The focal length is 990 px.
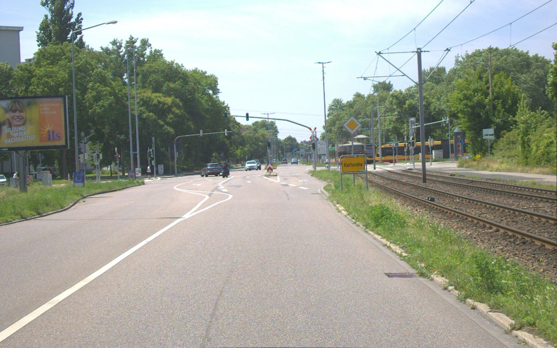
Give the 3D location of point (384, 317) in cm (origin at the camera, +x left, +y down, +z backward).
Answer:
(-108, 146, -997)

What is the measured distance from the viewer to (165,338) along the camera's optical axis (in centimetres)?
881

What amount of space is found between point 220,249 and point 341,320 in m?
7.63

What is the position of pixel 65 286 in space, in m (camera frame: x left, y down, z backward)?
(2.62, 1.44, -12.35)

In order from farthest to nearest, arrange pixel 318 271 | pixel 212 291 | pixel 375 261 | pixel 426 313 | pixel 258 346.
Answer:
pixel 375 261
pixel 318 271
pixel 212 291
pixel 426 313
pixel 258 346

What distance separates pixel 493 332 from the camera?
29.8 ft

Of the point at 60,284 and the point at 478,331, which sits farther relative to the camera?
the point at 60,284

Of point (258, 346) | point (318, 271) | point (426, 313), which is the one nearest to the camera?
point (258, 346)

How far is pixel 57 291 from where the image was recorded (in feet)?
39.3

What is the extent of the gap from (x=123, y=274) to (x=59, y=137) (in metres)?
40.0

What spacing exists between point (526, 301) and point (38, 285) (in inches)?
243

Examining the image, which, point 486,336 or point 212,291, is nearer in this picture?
point 486,336

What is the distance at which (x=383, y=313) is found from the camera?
10215mm

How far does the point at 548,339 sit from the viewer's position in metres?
8.38

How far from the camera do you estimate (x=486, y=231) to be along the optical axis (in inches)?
776

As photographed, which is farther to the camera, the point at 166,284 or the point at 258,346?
the point at 166,284

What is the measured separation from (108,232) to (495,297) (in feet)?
40.3

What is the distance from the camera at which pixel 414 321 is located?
383 inches

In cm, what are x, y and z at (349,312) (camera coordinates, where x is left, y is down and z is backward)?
(-76, 148, -1043)

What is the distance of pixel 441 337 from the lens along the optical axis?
874 cm

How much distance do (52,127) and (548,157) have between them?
121ft

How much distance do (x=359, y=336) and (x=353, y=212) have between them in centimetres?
1943

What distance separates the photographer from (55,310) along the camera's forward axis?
10384 mm
